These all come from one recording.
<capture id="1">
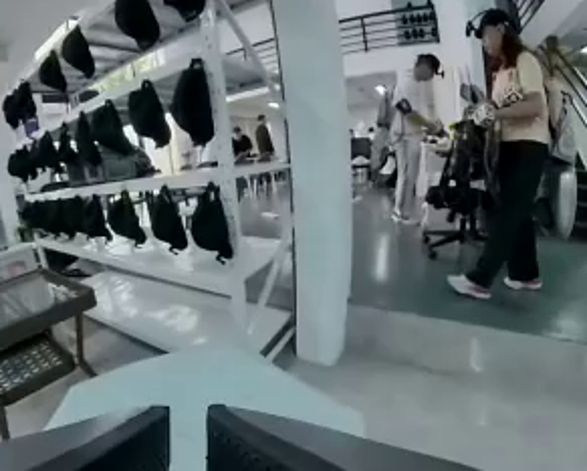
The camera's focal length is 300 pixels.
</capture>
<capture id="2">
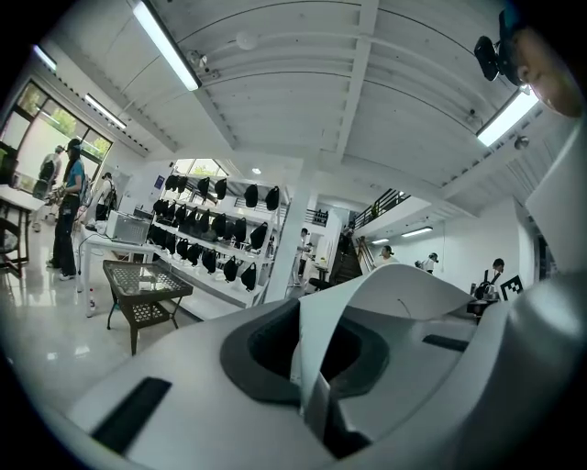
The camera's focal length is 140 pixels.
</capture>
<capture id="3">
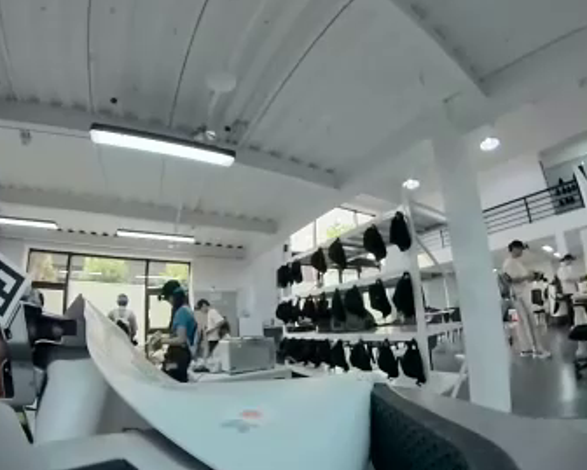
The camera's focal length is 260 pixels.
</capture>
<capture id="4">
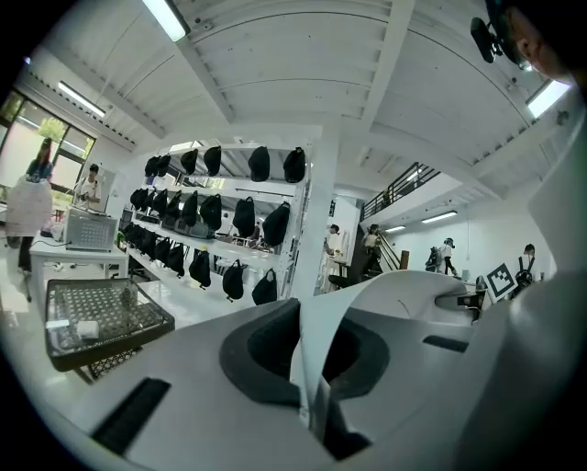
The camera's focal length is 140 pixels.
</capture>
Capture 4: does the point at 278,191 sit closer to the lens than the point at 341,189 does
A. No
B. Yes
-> B
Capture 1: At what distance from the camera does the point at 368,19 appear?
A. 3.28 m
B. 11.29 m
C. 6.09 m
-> C
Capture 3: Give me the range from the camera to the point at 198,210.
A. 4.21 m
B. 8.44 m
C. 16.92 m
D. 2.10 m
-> A
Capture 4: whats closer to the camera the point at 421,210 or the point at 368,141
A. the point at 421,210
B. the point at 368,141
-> B
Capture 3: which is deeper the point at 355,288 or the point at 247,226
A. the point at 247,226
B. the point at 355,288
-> A
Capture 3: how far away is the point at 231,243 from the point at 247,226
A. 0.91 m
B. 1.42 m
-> B
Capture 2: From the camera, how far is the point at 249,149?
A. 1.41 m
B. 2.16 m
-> B
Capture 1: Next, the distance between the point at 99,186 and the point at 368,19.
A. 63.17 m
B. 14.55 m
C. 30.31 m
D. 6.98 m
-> D
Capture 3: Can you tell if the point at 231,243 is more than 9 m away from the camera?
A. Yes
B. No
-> B
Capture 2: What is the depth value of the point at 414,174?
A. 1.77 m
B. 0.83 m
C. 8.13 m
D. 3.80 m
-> A
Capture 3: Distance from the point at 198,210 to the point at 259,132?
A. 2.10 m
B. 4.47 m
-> A
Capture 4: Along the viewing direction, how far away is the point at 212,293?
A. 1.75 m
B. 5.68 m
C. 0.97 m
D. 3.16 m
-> C
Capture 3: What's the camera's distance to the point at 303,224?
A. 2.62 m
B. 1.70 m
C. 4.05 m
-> C
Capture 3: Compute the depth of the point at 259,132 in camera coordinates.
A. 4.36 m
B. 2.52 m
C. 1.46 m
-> B
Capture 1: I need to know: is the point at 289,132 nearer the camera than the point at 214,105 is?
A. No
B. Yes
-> A
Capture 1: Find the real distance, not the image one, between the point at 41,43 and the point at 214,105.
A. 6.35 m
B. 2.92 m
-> B
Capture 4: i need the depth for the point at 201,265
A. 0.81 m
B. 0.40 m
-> A
